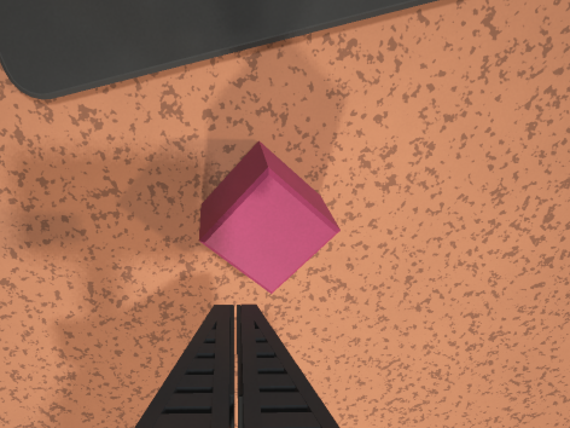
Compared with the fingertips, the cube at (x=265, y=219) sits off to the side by 9 mm to the right.
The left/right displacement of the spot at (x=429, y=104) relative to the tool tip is 64 mm to the right.
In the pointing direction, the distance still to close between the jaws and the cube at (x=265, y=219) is 26 mm.
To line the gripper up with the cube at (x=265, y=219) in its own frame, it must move 17 mm up.
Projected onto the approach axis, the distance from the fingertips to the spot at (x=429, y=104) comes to 59 mm.
